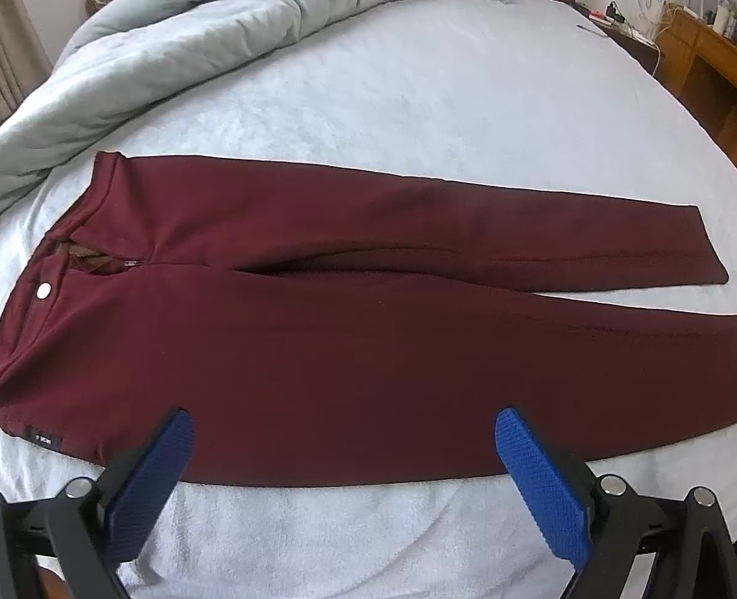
Operator: Of the maroon pants located at (346,349) and pixel (490,260), which lies nearer to the camera? Tell me briefly.
Robot: Pretty sure it's the maroon pants located at (346,349).
Operator: Looking at this photo, what's the depth of pixel (323,325)? Tell me briefly.
Robot: 306 mm or so.
